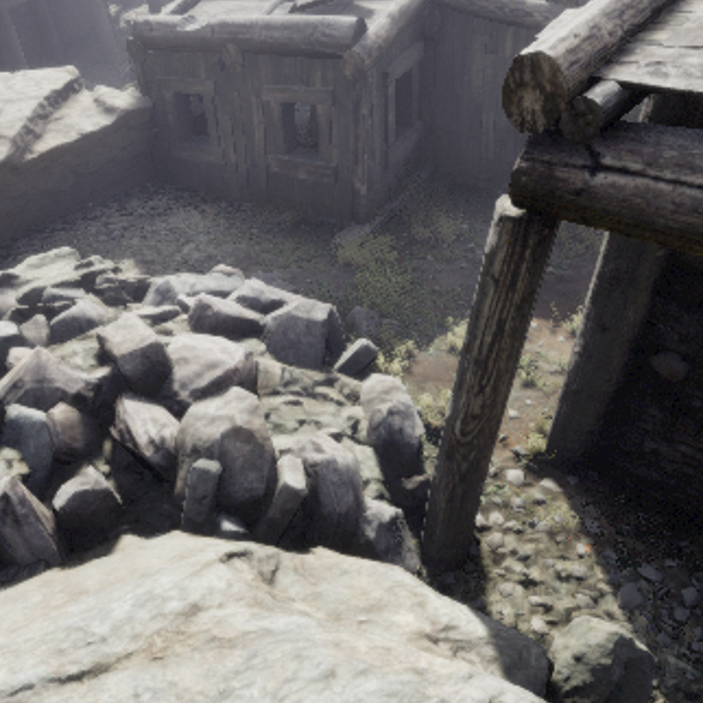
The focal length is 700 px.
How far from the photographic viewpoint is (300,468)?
6.33 metres

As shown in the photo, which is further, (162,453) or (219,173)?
(219,173)

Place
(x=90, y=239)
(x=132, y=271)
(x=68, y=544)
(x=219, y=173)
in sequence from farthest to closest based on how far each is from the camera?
1. (x=219, y=173)
2. (x=90, y=239)
3. (x=132, y=271)
4. (x=68, y=544)

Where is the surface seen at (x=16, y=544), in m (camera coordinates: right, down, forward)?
(-2.91, 1.68, 5.61)

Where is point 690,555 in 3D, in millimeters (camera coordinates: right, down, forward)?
(3131, 1952, 6878)

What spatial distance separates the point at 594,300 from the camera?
22.2 ft

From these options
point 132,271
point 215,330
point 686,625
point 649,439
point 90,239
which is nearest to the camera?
point 686,625

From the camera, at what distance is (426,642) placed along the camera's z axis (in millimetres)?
4828

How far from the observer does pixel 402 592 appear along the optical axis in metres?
5.28

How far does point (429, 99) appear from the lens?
12950 mm

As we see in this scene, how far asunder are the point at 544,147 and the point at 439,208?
8188 millimetres

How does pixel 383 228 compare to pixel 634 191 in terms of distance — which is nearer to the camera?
pixel 634 191

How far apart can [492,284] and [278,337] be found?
368cm

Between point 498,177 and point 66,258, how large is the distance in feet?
25.0

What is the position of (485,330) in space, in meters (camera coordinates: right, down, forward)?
(0.91, -0.12, 5.12)

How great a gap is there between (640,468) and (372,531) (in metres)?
3.01

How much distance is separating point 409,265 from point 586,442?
463cm

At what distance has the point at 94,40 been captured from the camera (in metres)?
22.6

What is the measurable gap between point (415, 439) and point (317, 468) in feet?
4.32

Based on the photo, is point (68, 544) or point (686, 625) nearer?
point (68, 544)

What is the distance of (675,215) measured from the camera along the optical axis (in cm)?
388

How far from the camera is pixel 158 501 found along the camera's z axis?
6.39 meters

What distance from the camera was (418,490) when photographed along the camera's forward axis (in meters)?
6.83
